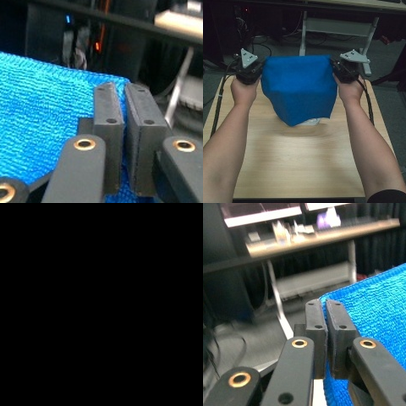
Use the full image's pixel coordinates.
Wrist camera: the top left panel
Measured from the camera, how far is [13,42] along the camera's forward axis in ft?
4.54

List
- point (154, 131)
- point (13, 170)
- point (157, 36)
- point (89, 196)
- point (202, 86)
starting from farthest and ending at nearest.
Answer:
1. point (202, 86)
2. point (157, 36)
3. point (13, 170)
4. point (154, 131)
5. point (89, 196)

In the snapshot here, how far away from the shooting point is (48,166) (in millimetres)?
148

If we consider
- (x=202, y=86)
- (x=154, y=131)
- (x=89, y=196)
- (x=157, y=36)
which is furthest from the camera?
(x=202, y=86)

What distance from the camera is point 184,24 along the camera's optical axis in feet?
3.38

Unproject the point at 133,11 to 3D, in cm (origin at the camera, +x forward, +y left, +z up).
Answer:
(170.7, -21.4, 60.2)

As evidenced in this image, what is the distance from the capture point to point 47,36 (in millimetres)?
1453

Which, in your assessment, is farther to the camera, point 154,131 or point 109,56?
point 109,56

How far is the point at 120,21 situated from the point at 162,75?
3.526 feet

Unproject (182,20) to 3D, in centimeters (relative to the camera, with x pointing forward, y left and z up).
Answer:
(108.3, -34.1, 34.1)

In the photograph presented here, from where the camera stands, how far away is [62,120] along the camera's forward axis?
0.16 metres

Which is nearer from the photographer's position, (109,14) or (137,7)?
(109,14)

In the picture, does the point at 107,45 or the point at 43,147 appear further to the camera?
the point at 107,45

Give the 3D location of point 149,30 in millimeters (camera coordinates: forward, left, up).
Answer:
(887, -164, 246)

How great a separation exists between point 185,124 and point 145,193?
179.3 cm

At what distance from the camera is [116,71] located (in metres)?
1.79

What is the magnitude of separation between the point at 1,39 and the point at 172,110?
106.6 cm

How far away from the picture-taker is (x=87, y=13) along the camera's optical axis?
3.140ft

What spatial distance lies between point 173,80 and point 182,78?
16.98 inches

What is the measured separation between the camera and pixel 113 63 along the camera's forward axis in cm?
188.2

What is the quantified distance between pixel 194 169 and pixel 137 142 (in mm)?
21

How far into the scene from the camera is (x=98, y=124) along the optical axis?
0.261ft

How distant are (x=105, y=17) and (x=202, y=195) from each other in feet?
3.08
